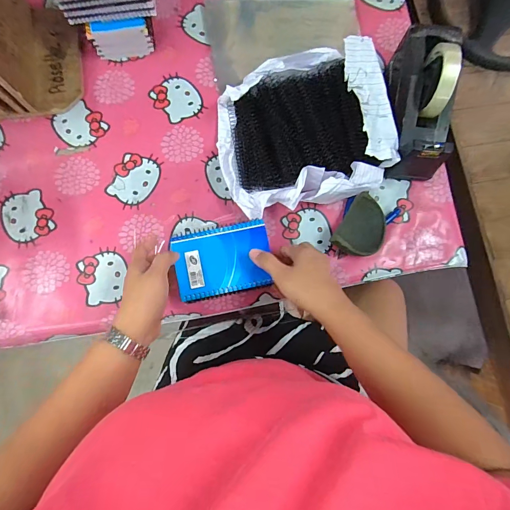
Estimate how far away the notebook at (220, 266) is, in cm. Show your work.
Endpoints: (174, 270), (270, 249)
Actual span ≈ 13.4 cm
Apparent span = √((270 - 174)² + (270 - 249)²) = 98 px
Focal length ≈ 330 px
Distance from the camera = focal length · actual span / apparent span = 330 · 13.4 / 98 = 45.1 cm
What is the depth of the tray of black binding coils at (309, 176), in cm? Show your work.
Endpoints: (218, 154), (390, 105)
Actual span ≈ 26.6 cm
Apparent span = √((390 - 218)² + (154 - 105)²) = 179 px
Distance from the camera = focal length · actual span / apparent span = 330 · 26.6 / 179 = 49.0 cm
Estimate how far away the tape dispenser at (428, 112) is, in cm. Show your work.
Endpoints: (427, 24), (414, 180)
Actual span ≈ 23.0 cm
Apparent span = √((427 - 414)² + (180 - 24)²) = 157 px
Distance from the camera = focal length · actual span / apparent span = 330 · 23.0 / 157 = 48.3 cm
